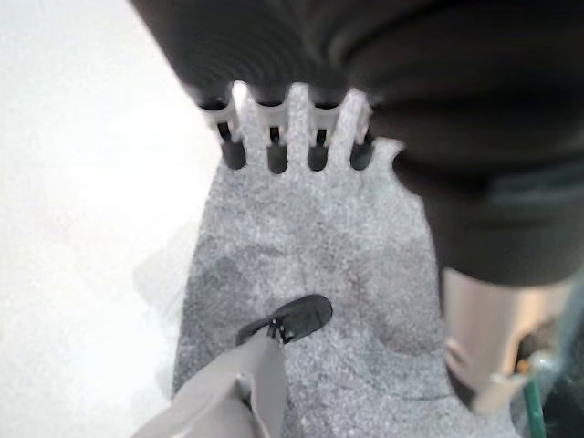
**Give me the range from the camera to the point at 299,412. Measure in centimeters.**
~53.8 centimeters

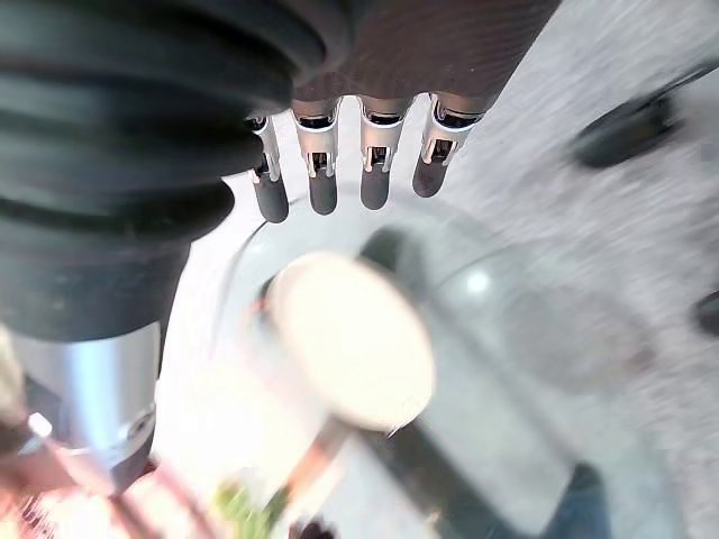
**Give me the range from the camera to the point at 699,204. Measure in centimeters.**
~48.0 centimeters

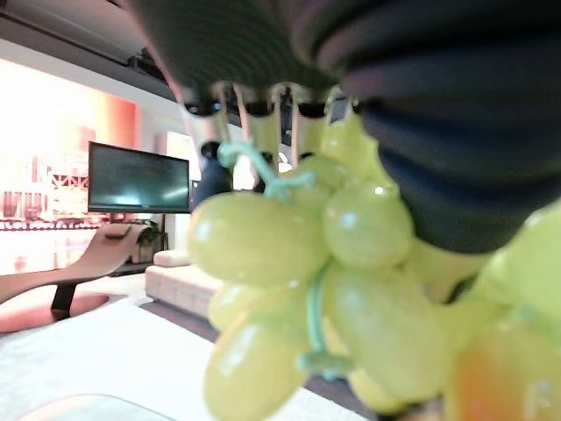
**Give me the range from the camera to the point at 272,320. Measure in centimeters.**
~6.7 centimeters

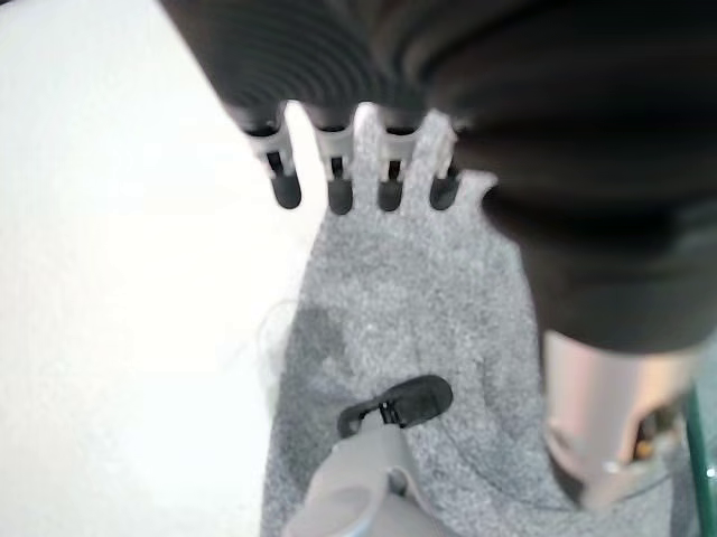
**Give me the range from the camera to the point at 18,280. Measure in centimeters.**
~61.0 centimeters

